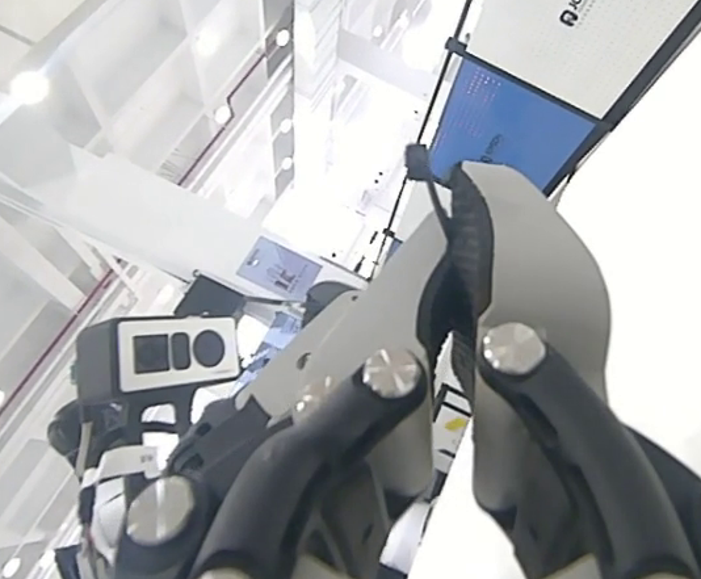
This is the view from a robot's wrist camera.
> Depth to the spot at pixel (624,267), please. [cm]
approx. 39.2 centimeters
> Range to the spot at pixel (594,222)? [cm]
approx. 51.8 centimeters
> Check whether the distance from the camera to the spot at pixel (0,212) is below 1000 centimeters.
yes
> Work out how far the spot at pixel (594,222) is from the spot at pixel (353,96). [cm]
approx. 749.0 centimeters
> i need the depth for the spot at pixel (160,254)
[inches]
approx. 207.6 inches
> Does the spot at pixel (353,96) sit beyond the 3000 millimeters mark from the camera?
yes
